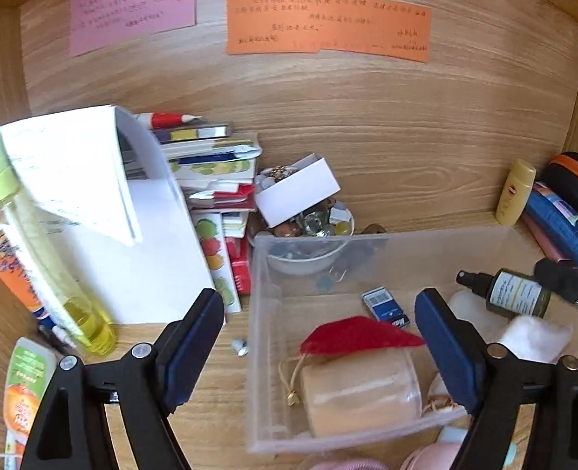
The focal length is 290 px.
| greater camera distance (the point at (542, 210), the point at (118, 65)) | The point at (542, 210). |
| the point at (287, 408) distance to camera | 19.2 cm. |
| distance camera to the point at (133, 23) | 18.8 cm. |
